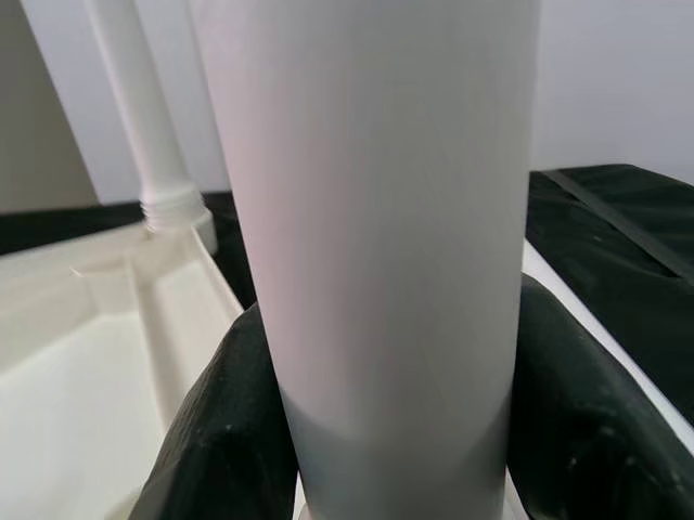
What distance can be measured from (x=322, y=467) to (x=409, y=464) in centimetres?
1.3

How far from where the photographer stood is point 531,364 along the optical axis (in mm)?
61

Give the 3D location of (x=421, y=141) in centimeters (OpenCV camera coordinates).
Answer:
(0.8, -1.3, 5.0)

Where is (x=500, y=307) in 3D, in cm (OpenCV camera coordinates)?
(2.0, 0.7, 5.8)

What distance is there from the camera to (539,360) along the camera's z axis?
0.061 m

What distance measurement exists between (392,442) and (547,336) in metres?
0.027

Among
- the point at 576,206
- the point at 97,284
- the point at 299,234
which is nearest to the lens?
the point at 299,234

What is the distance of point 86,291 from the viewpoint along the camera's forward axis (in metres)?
0.330

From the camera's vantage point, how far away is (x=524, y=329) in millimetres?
66

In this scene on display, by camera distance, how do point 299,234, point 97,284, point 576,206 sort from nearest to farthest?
point 299,234
point 97,284
point 576,206

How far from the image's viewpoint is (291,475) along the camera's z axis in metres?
0.067

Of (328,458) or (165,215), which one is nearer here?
(328,458)

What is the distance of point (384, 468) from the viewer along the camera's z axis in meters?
0.060

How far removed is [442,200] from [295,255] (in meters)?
0.019

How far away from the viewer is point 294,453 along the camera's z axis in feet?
0.225

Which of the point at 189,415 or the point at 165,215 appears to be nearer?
the point at 189,415

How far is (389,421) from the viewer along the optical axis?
0.187 feet

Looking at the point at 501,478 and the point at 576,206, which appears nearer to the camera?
the point at 501,478

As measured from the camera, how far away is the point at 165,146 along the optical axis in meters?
0.413

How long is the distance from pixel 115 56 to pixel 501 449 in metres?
0.415

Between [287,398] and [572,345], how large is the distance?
4.1cm

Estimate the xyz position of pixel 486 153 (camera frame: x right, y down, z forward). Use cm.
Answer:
(1.6, -1.2, 5.2)

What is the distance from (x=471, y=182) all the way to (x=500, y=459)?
0.043 metres
